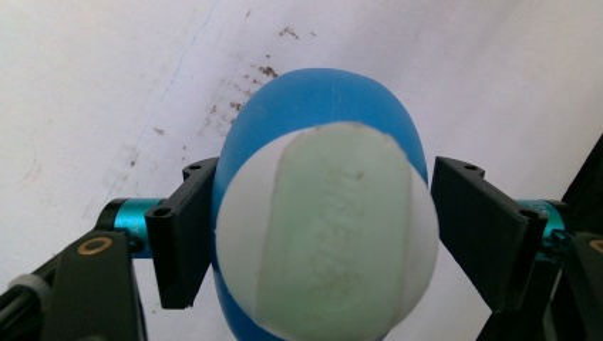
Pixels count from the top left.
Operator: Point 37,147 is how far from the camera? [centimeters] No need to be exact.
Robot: 24cm
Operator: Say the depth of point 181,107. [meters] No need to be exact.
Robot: 0.24m
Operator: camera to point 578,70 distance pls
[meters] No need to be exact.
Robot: 0.23m
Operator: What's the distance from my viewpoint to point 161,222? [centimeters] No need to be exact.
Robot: 7cm
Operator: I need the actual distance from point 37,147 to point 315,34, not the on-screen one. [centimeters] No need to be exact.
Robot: 23cm
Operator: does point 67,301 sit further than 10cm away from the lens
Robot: no
